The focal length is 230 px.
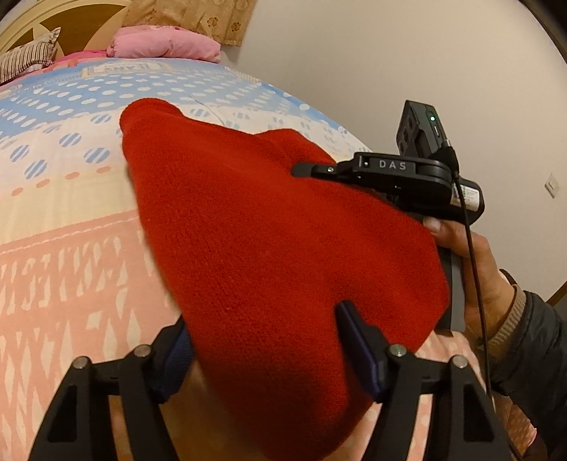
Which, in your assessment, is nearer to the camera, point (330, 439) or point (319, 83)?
point (330, 439)

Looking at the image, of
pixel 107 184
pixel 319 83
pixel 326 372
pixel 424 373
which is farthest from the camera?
pixel 319 83

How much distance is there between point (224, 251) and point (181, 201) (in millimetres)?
40

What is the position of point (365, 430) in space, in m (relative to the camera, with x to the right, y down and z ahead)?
(0.051, 0.114, 0.091)

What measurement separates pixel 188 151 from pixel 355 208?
12.3 cm

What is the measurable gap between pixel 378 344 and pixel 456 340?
0.593 feet

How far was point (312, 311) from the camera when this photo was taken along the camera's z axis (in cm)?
9.9

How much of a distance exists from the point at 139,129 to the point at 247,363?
181mm

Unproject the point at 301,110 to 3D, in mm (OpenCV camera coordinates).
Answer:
(52, -326, 571)

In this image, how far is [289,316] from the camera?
0.306 feet

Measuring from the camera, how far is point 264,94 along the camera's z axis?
1.825 feet

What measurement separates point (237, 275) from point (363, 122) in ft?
5.053

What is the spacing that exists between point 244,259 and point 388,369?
3.01 inches

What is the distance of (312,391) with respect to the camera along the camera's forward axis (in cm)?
7.8

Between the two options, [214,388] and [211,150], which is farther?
[211,150]

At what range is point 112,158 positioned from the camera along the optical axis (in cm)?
17.1

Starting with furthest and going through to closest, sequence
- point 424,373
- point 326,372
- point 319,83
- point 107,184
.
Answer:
point 319,83, point 107,184, point 326,372, point 424,373

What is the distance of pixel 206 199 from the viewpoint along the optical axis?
0.387 feet

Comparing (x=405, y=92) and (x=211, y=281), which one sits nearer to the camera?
(x=211, y=281)

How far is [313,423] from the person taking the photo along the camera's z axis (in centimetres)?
7.3

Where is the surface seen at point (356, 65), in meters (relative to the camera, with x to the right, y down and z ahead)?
(0.507, -1.108, 1.218)

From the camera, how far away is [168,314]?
0.104m

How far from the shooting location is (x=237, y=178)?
13.5cm
